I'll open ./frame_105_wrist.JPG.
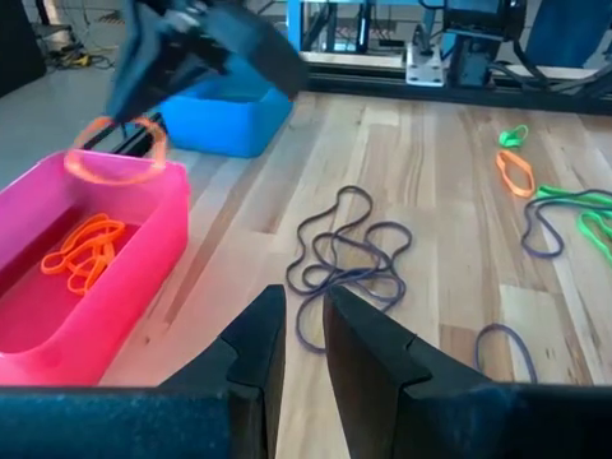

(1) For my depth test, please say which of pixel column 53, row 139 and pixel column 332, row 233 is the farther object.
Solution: The farther one is pixel column 53, row 139.
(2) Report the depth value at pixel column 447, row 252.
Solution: I'd estimate 0.347 meters.
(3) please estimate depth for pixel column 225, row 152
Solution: Around 0.456 meters.
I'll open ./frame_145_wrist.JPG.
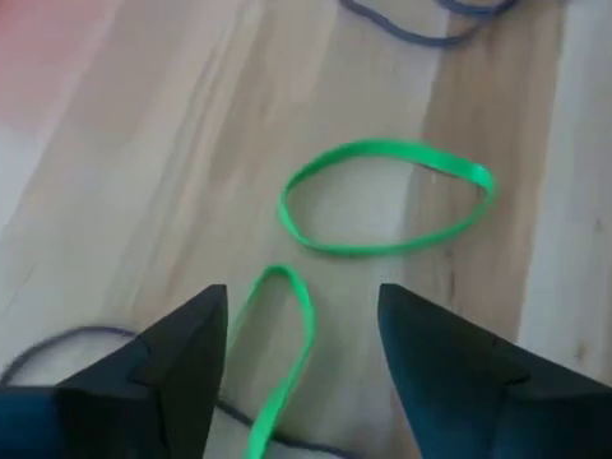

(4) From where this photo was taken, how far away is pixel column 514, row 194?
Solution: It's about 0.149 meters away.
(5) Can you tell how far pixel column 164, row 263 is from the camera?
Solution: 0.137 meters, roughly.
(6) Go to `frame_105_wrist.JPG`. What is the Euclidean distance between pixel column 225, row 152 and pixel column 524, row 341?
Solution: Estimated: 0.332 meters.
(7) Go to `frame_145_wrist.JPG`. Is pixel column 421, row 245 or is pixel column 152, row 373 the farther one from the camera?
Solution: Pixel column 421, row 245.
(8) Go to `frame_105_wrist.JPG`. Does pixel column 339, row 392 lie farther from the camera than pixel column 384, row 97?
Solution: No.
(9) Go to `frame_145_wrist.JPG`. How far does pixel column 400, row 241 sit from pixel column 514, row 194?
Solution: Close to 0.044 meters.
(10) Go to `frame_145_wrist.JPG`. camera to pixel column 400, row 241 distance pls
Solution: About 0.142 meters.
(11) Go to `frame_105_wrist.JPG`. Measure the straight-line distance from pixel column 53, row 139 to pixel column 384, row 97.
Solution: Just about 2.330 meters.
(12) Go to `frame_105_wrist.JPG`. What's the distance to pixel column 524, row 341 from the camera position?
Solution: I'd say 0.281 meters.
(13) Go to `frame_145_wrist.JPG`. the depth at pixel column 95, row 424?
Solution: Roughly 0.039 meters from the viewpoint.
